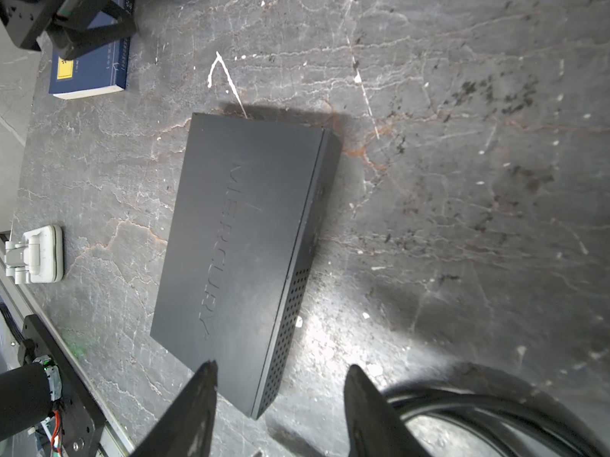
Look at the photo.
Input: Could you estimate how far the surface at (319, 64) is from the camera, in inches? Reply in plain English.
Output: 6.3 inches from the camera.
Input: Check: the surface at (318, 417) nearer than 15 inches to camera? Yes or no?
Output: yes
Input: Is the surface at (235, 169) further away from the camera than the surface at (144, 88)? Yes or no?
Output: no
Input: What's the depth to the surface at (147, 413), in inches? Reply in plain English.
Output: The depth is 8.7 inches.
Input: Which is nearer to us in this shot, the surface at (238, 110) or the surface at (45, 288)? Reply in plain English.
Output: It's the surface at (238, 110).
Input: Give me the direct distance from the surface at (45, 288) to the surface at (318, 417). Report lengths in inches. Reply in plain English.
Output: About 15.3 inches apart.
